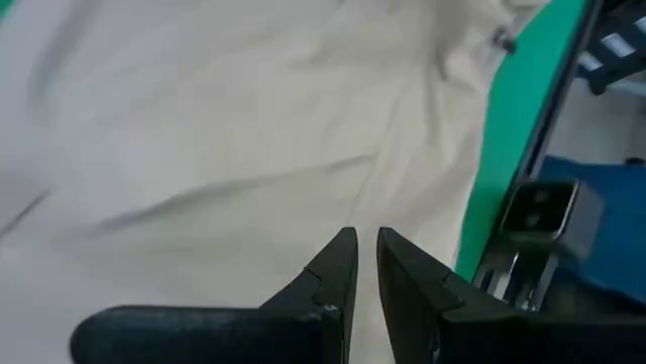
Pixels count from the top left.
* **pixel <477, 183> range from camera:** 24.0 centimeters
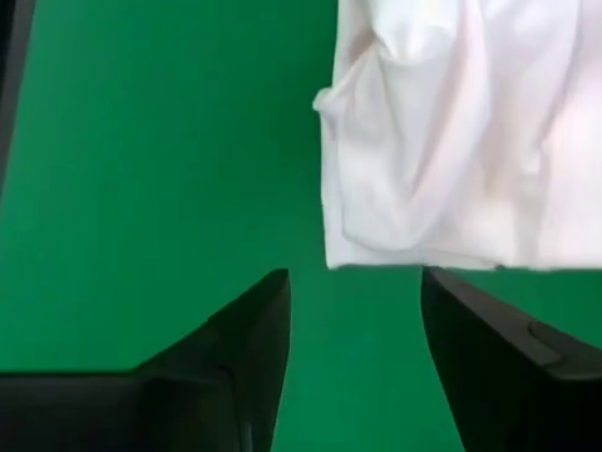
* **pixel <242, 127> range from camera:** 16.1 centimeters
